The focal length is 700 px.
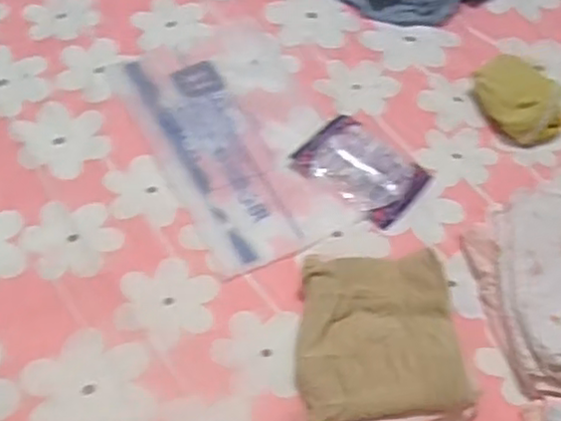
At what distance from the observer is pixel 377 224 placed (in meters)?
0.61

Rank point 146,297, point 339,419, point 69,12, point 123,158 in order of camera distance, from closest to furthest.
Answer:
point 339,419, point 146,297, point 123,158, point 69,12

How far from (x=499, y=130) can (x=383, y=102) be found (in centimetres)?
11.6

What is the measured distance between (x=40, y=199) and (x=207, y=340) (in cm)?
19.9

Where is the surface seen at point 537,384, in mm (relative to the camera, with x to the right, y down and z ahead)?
(197, 133, 509)

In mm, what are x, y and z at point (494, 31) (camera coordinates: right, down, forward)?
(231, -189, 753)

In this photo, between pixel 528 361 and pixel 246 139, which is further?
pixel 246 139

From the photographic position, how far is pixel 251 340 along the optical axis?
0.55 meters

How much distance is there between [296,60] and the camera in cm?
72.2

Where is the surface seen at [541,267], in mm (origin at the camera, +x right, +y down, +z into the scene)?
(217, 47, 562)

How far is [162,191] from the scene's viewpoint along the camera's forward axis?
626 millimetres

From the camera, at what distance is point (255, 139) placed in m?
0.65

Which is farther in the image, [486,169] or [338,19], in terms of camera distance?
[338,19]

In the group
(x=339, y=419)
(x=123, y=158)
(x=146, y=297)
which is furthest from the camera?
(x=123, y=158)

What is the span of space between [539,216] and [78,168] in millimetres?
408

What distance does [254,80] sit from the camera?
0.70 meters

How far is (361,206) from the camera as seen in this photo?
61.2 centimetres

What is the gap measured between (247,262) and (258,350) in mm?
80

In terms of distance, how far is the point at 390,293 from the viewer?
0.54m

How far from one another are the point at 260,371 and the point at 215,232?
13.1 centimetres

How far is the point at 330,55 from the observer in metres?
0.73

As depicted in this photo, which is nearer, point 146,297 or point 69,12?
point 146,297

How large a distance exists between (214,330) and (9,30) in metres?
0.39
